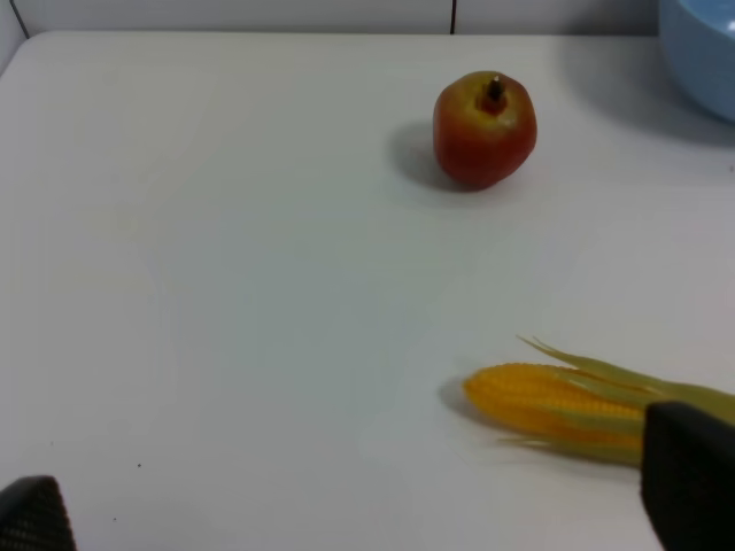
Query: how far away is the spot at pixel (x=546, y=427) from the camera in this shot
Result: Approx. 39.7 cm
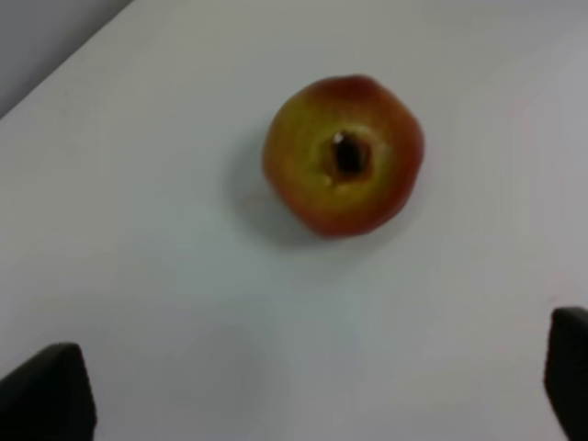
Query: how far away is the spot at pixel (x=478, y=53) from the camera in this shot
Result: Approx. 31.9 cm
